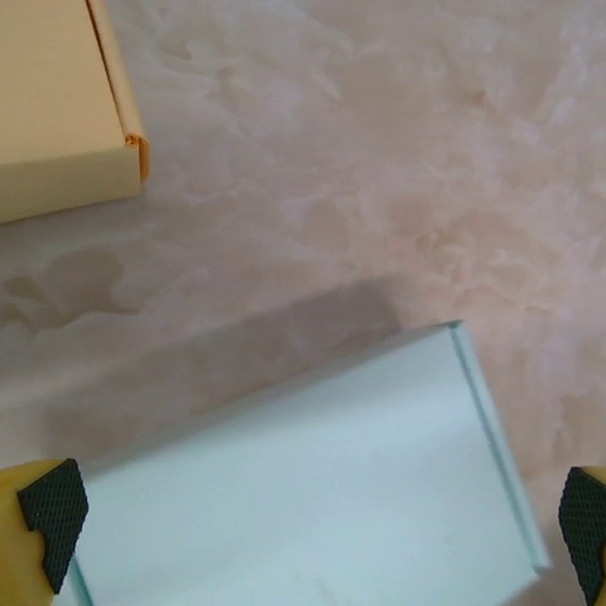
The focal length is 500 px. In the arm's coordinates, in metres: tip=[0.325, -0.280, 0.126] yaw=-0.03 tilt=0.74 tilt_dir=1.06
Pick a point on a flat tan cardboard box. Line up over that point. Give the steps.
Flat tan cardboard box: at (11, 114)
Spot straight below the gripper: (239, 453)
Gap right in the picture ≈ -0.072 m
Gap up in the picture ≈ 0.098 m
Picture right, in the arm's axes = (cos(yaw), sin(yaw)) = (cos(-0.03), sin(-0.03)) = (1.000, -0.030)
Picture up, in the arm's axes = (-sin(yaw), cos(yaw)) = (0.030, 1.000)
Move = gap right × picture right + gap up × picture up = -0.072 × (1.000, -0.030) + 0.098 × (0.030, 1.000) = (-0.069, 0.100) m
New position = tip + move = (0.325, -0.280) + (-0.069, 0.100) = (0.256, -0.180) m
Length of the move = √((-0.069)² + 0.100²) = 0.121 m
Lined up already (within 0.02 m)? 0.121 ≥ 0.02, so no
